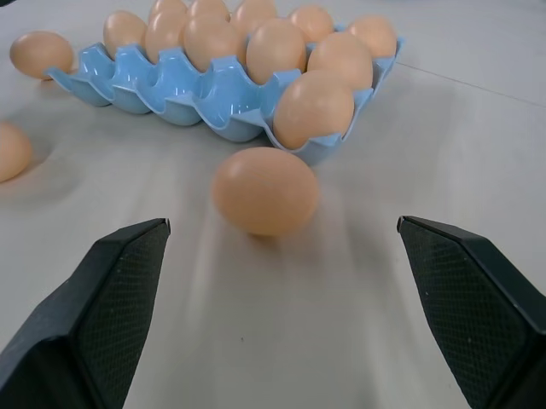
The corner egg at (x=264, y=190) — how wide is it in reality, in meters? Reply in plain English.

Measured across, the corner egg at (x=264, y=190) comes to 0.048 m.

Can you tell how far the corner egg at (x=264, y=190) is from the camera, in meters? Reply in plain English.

In camera coordinates, the corner egg at (x=264, y=190) has a depth of 0.142 m.

